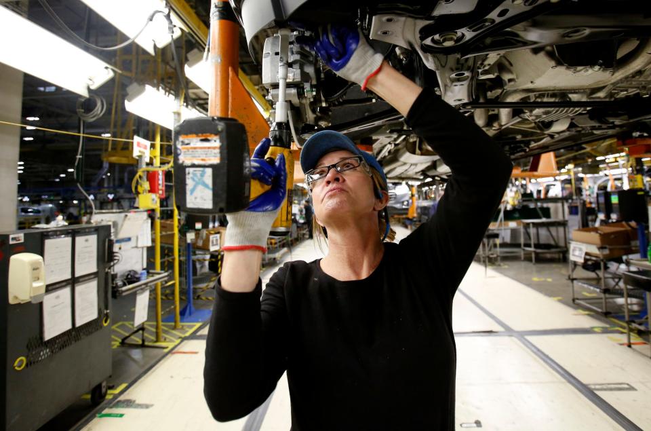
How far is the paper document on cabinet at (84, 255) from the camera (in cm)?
241.6
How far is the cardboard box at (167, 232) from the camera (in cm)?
450.4
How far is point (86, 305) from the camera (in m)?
2.377
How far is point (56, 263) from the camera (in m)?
2.172
